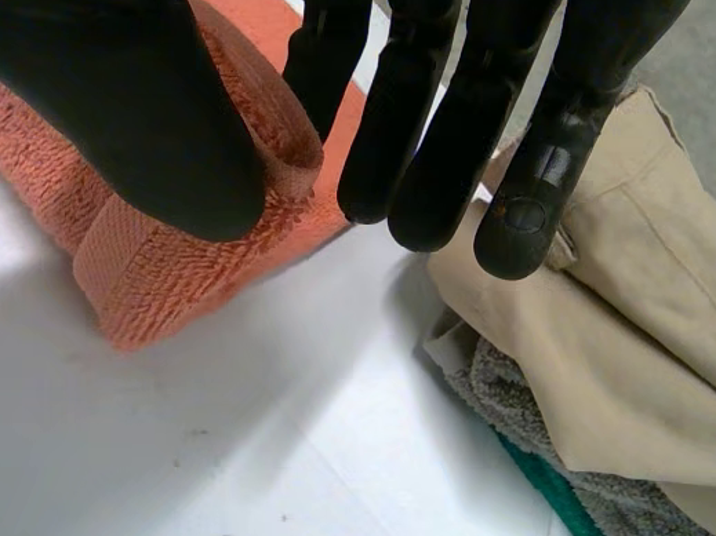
1. Give the depth of the grey cloth at (x=599, y=491) relative to the camera.
9.6 inches.
2. Give the depth of the spot at pixel (x=574, y=17) relative to the camera.
4.0 inches.
3. Give the depth of the spot at pixel (x=483, y=149) relative to the camera.
4.9 inches.
4. Give the depth of the spot at pixel (x=374, y=277) relative to the camera.
11.9 inches.
5. Give the depth of the spot at pixel (x=615, y=441) relative to the camera.
8.0 inches.
6. Give the depth of the spot at pixel (x=371, y=197) relative to the camera.
5.4 inches.
